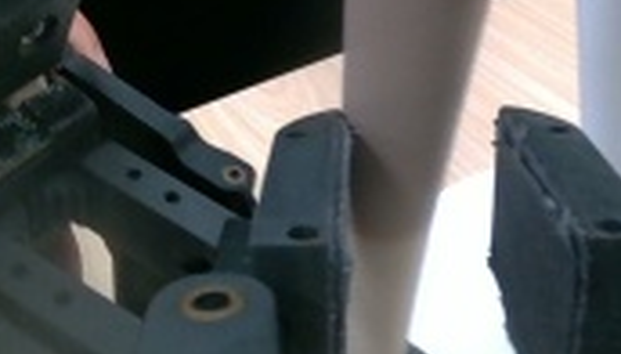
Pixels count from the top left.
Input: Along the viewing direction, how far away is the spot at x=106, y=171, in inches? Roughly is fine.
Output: 7
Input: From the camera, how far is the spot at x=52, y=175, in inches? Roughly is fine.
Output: 7
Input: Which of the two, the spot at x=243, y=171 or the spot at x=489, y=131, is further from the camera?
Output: spot at x=489, y=131
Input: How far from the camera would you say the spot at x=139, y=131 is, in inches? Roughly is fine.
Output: 7
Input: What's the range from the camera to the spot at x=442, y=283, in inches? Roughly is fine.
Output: 13
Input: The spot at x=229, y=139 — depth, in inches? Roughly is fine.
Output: 19
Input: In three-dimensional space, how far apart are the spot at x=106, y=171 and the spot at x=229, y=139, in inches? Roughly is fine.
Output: 12
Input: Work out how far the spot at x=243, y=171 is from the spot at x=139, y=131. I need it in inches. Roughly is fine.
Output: 1
